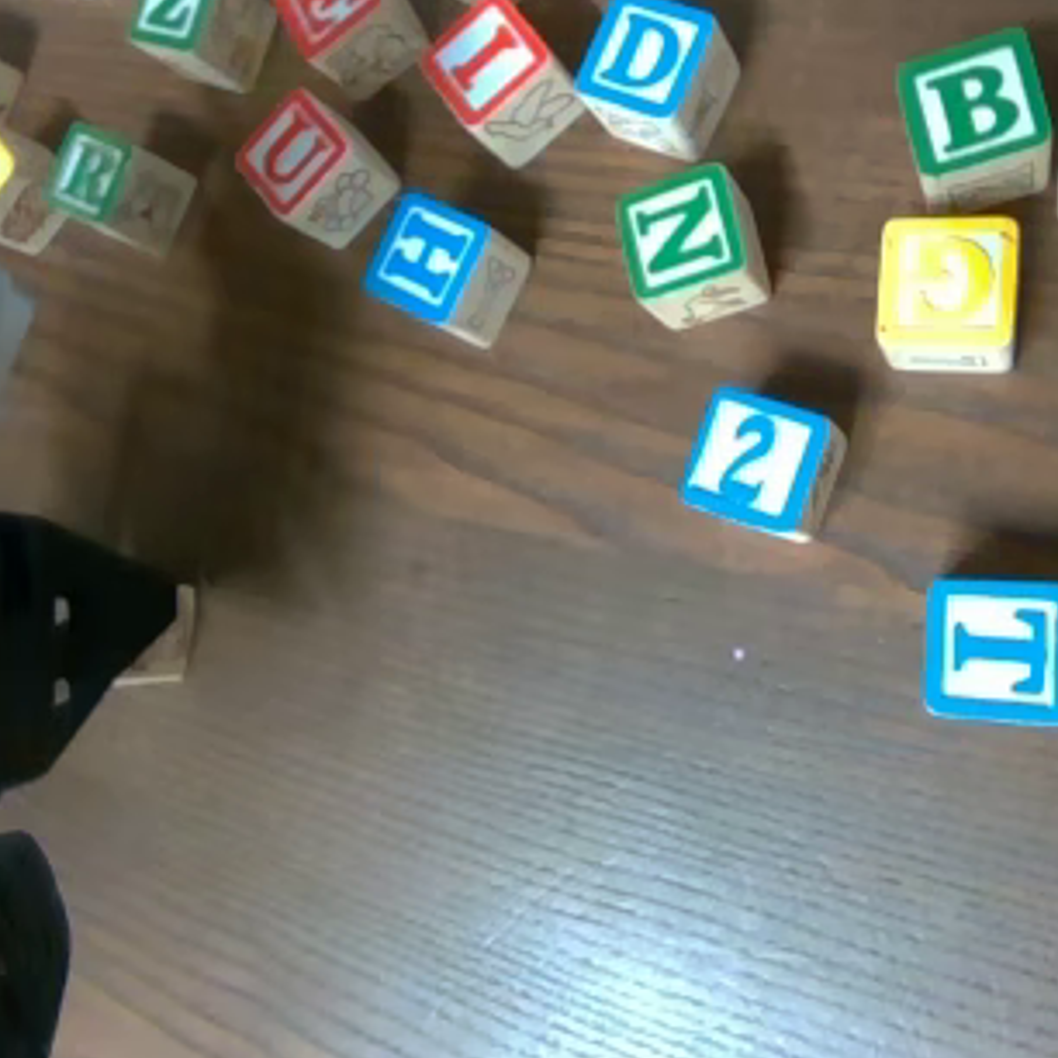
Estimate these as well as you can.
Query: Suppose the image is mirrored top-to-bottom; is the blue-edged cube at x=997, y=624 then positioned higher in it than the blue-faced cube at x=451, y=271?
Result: Yes.
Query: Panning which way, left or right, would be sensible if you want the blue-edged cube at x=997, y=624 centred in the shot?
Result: Right.
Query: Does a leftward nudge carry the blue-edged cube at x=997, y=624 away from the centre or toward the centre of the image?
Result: Toward the centre.
